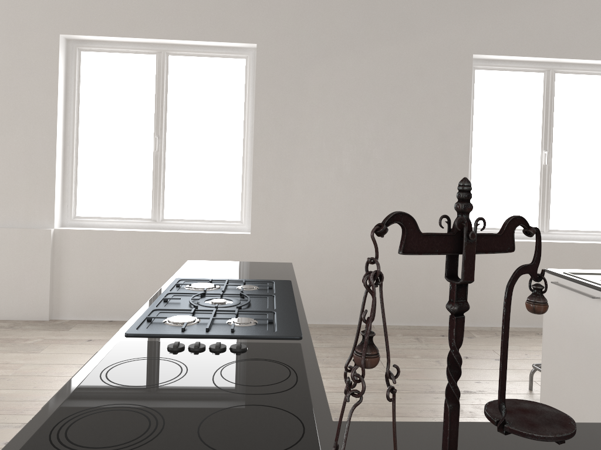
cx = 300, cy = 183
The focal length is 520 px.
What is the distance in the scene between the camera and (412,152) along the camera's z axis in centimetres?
491

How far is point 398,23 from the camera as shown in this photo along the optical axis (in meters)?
4.89

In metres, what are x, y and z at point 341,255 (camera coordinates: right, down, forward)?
(0.38, 0.68, 4.88)

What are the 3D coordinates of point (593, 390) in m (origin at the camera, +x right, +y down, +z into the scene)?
(1.42, 1.00, 2.51)

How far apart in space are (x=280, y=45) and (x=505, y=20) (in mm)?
2158

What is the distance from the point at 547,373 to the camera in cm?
292

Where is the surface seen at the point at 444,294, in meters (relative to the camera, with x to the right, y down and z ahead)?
(1.37, 1.06, 4.94)

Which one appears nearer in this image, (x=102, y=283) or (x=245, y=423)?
(x=245, y=423)

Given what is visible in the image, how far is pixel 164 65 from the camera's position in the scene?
492 cm

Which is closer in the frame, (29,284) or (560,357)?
(560,357)

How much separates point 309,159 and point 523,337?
2.51 meters

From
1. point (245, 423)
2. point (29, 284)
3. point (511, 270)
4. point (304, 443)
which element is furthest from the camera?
point (511, 270)

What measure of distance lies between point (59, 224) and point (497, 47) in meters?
4.46

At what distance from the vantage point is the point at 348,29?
486cm

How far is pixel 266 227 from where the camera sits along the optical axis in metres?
4.84

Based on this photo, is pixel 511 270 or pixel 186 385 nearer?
pixel 186 385

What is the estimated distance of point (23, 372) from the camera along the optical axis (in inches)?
136

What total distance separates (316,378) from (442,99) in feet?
13.5

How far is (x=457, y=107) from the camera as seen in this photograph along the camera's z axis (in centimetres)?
493

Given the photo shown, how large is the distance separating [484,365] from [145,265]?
3.01m

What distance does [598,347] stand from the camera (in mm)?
2476

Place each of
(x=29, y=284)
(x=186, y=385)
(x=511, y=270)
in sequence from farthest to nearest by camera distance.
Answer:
1. (x=511, y=270)
2. (x=29, y=284)
3. (x=186, y=385)

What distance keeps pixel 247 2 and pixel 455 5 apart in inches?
77.2
